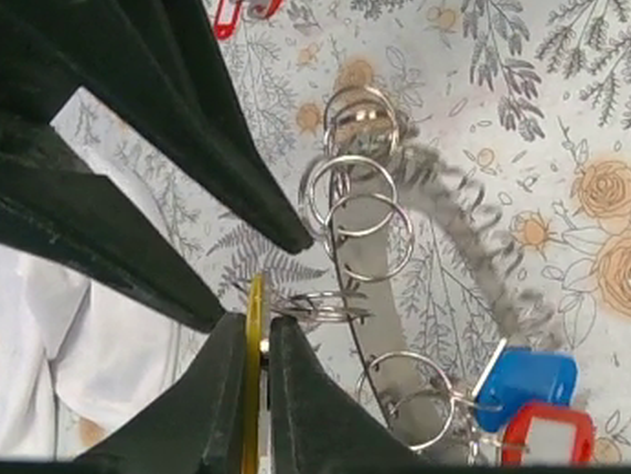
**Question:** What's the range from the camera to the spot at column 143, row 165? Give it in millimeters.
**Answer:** Depth: 571 mm.

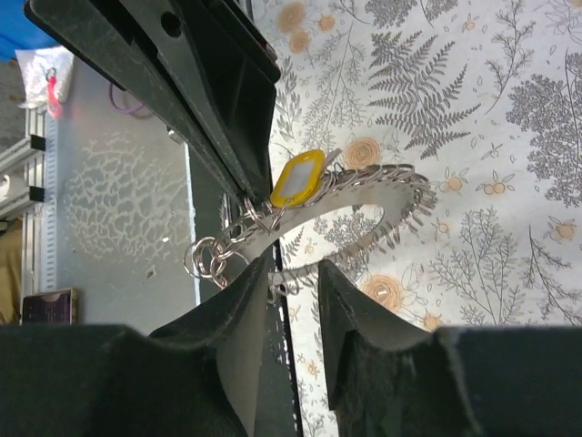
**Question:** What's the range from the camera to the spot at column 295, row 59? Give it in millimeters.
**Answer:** Depth: 438 mm.

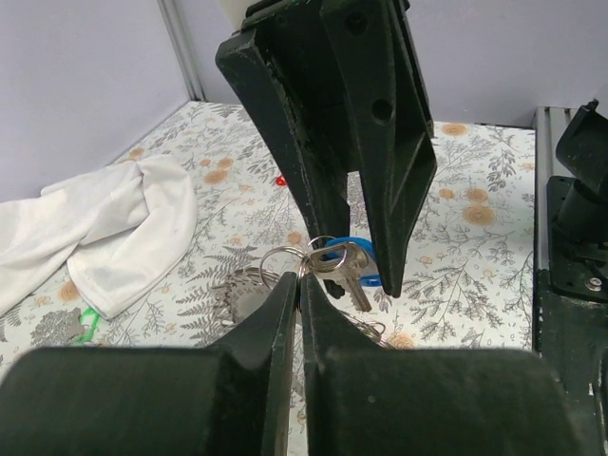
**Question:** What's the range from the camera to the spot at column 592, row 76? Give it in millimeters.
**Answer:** Depth: 589 mm.

